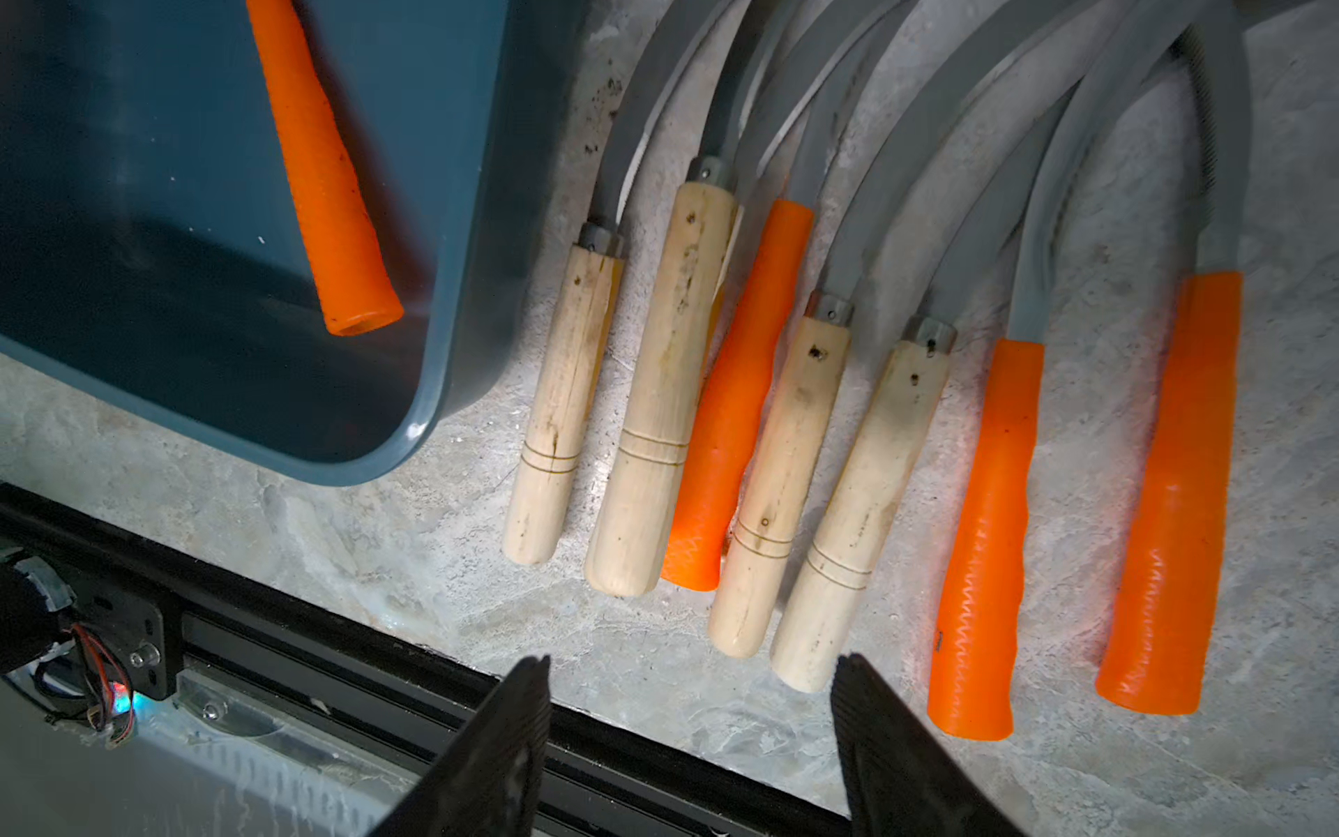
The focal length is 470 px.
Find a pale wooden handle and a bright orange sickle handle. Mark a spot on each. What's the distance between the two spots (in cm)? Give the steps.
Pale wooden handle: pixel (858, 518), depth ≈ 16.6 cm
Bright orange sickle handle: pixel (1151, 675), depth ≈ 16.4 cm
Offset in the image plane ≈ 11.4 cm
Depth offset = 16.6 - 16.4 = 0.2 cm
Total distance = sqrt(offset in the image plane^2 + depth offset^2) = sqrt(11.4^2 + 0.2^2) = 11.4 cm
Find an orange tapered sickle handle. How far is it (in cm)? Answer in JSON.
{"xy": [360, 303], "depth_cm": 18.6}
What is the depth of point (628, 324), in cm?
19.4
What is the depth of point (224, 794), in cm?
30.7
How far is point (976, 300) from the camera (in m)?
0.169
